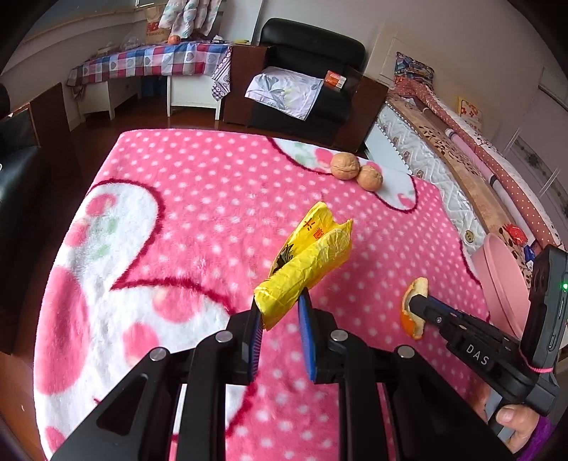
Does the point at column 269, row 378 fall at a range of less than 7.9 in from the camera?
Yes.
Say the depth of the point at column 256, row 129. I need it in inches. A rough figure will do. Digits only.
48
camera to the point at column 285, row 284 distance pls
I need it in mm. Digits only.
108
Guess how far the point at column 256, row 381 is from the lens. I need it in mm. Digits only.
119
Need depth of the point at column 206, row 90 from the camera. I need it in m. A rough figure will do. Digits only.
1.04
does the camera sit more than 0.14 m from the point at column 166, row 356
No.
